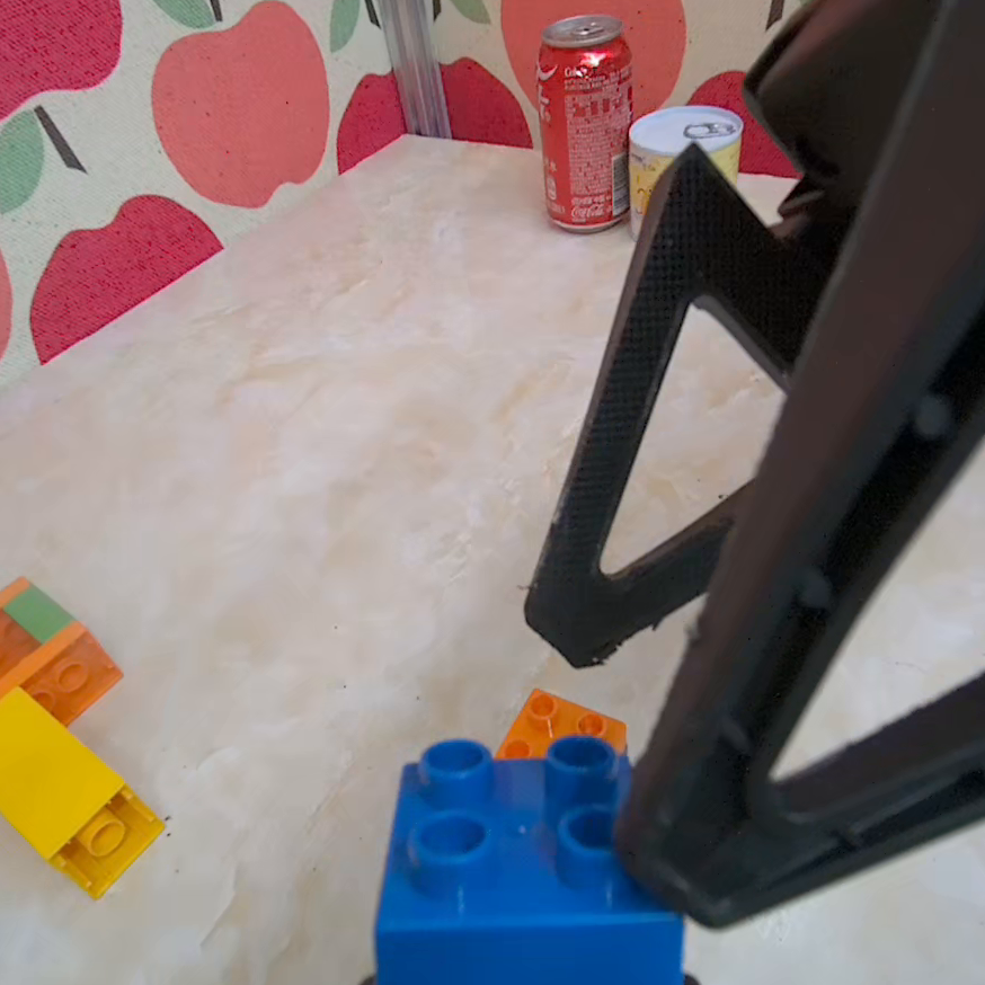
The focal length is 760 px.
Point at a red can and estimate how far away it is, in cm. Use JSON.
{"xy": [579, 46], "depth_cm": 48.9}
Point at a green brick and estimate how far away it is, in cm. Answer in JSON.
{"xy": [32, 610], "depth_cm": 33.0}
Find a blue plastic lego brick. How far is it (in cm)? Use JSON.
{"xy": [528, 952], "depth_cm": 7.6}
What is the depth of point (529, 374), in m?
0.458
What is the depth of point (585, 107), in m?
0.505
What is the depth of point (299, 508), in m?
0.403
